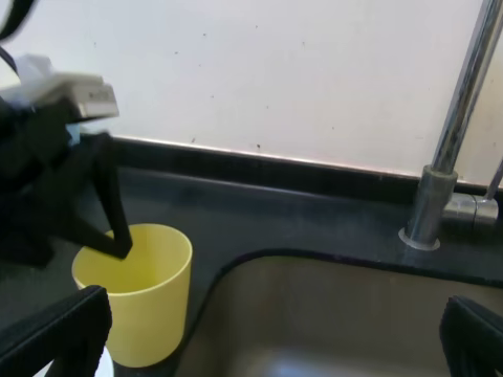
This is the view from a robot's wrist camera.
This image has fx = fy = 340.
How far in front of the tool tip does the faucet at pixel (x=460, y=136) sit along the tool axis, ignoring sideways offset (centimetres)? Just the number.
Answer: 26.5
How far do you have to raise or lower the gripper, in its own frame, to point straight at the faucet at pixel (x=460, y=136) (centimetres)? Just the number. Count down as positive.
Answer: 4.2
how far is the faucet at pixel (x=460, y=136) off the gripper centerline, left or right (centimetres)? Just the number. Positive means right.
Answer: 18.0
